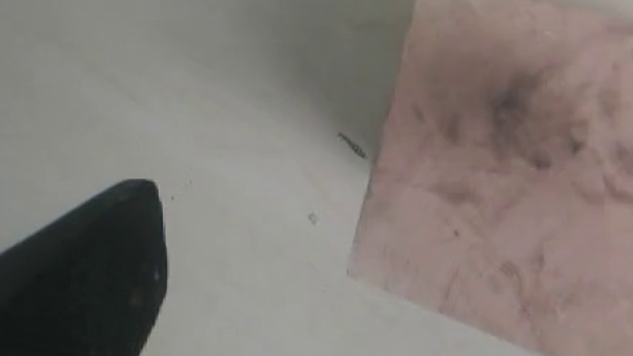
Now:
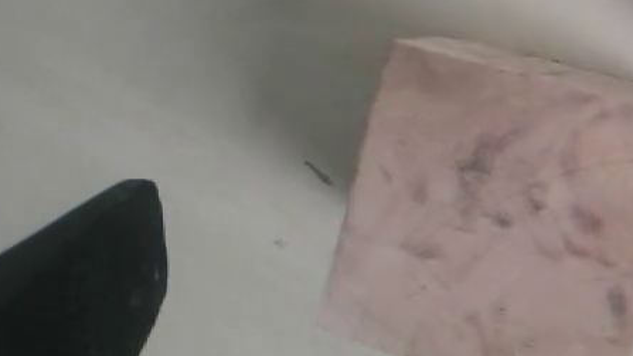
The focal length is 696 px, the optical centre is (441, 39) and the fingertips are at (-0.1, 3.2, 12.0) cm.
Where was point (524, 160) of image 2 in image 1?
[562, 97]
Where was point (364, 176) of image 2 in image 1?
[396, 115]
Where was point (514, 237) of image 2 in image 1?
[552, 180]
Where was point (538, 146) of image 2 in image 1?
[576, 82]
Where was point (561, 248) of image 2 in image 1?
[603, 192]
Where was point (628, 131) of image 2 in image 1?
out of view
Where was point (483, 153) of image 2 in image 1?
[518, 90]
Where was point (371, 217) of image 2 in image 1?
[402, 158]
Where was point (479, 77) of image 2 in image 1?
[513, 9]
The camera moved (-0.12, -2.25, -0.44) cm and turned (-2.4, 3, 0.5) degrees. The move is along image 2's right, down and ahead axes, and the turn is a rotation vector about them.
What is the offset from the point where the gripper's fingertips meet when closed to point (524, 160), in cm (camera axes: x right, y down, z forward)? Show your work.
In image 1: (562, 97)
Lens distortion: small
Without the rotation = (562, 97) rotated by (2.4, -3, -0.5) degrees = (525, 67)
Disparity in y = 67 - 160 = -93 px
Pixels from centre = 67 - 39 = 28 px
Depth = (focal length * move down - pixels from centre * move ahead) / disparity = (696 * (-2.25) - 28 * (-0.44)) / (-93) = (-1566 - (-12.32)) / (-93) = -1553.68 / (-93) = 16.7 cm
Right of the camera = (x - centre x) * depth / focal length = (524 - 441) * 16.7 / 696 = 2.0 cm
Down from the camera = (y - centre y) * depth / focal length = (160 - 39) * 16.7 / 696 = 2.9 cm
Offset = (right, down, depth) - fingertips = (2.0, 2.9, 16.7) - (-0.1, 3.2, 12.0) = (2.1, -0.3, 4.7) cm
Between the fingers? no
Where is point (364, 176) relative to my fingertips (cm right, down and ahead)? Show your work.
In image 1: (396, 115)
Lens distortion: small
Without the rotation = (396, 115) rotated by (2.4, -3, -0.5) degrees = (360, 86)
Disparity in y = 86 - 176 = -90 px
Pixels from centre = 86 - 39 = 47 px
Depth = (focal length * move down - pixels from centre * move ahead) / disparity = (696 * (-2.25) - 47 * (-0.44)) / (-90) = (-1566 - (-20.68)) / (-90) = -1545.32 / (-90) = 17.2 cm
Right of the camera = (x - centre x) * depth / focal length = (364 - 441) * 17.2 / 696 = -1.9 cm
Down from the camera = (y - centre y) * depth / focal length = (176 - 39) * 17.2 / 696 = 3.4 cm
Offset = (right, down, depth) - fingertips = (-1.9, 3.4, 17.2) - (-0.1, 3.2, 12.0) = (-1.8, 0.2, 5.2) cm
Between the fingers? no
